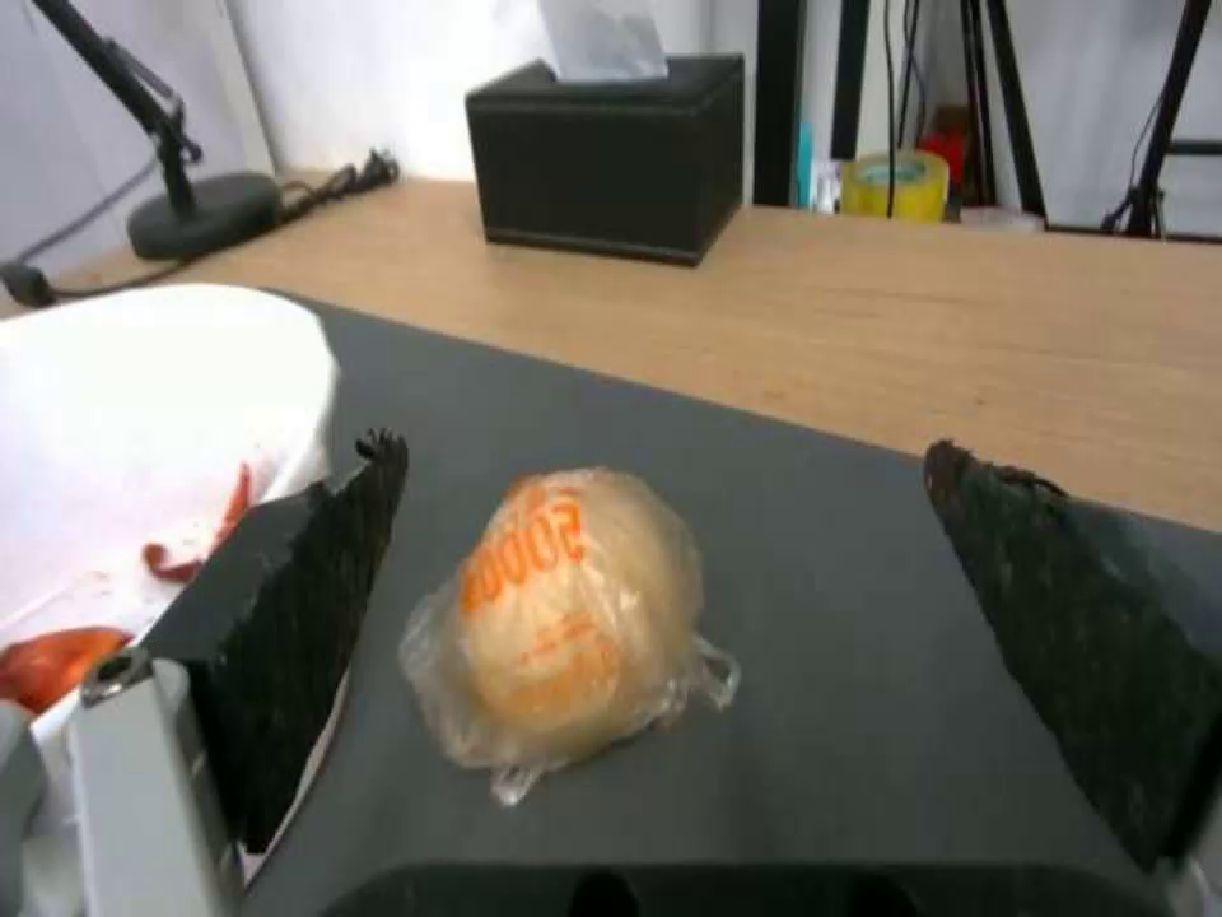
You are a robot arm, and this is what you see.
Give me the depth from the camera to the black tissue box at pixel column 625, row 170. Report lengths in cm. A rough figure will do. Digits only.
46

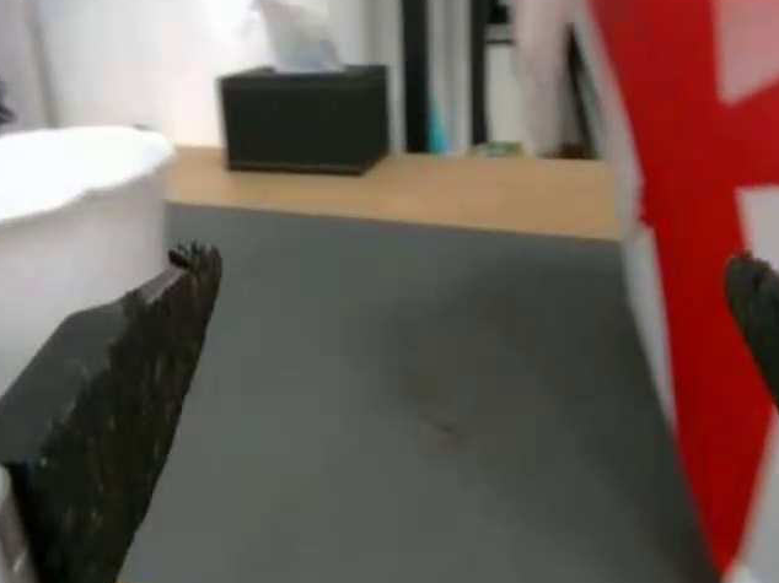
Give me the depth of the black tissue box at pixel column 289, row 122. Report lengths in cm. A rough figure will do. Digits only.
77

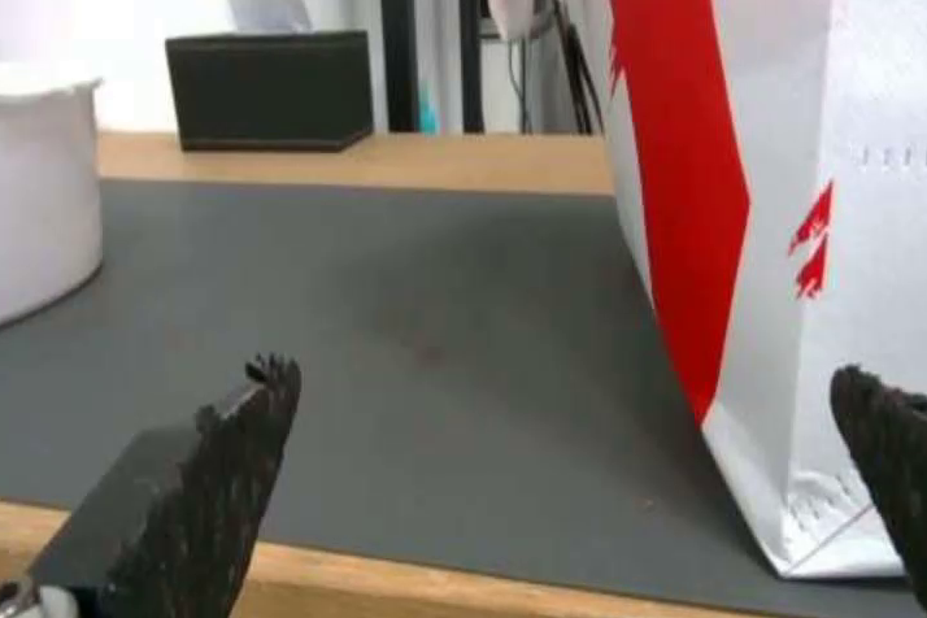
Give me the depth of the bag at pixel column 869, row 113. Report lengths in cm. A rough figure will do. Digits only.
16

